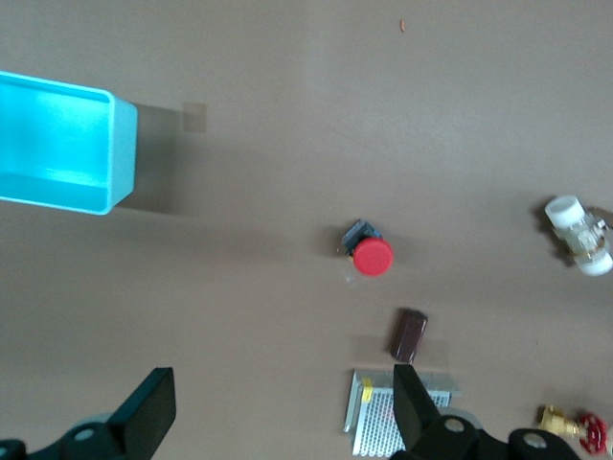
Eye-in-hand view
**Would cropping away the left half of the photo leave the part of the cyan box at x=57, y=144 in it?**
No.

**Where would you grab the cyan box at x=57, y=144, its left or right side, to pull it out toward the nearest side edge of the image?**
Left.

